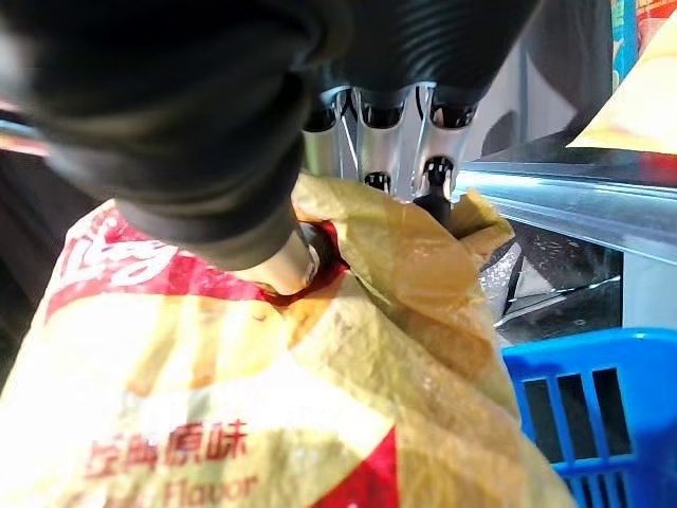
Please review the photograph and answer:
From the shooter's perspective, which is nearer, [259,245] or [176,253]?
[259,245]

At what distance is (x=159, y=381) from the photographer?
9.4 cm

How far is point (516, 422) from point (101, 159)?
0.115 meters

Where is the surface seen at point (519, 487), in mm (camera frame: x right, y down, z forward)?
(50, 55, 84)

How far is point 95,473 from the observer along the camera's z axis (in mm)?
80

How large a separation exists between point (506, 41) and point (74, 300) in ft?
0.449

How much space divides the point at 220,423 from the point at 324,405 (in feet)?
0.089

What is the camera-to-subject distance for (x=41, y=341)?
106mm

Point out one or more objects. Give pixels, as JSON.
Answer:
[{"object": "bag", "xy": [264, 413]}]

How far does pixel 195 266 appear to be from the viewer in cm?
11.0

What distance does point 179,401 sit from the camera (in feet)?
0.297

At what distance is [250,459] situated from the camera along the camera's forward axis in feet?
0.270

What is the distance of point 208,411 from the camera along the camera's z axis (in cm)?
8.9

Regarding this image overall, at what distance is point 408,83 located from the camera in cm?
7.9

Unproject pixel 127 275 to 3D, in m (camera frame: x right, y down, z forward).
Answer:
(-0.064, 0.002, 0.111)

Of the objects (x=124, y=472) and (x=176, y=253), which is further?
(x=176, y=253)

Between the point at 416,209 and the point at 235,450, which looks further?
the point at 416,209

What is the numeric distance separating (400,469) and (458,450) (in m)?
0.016
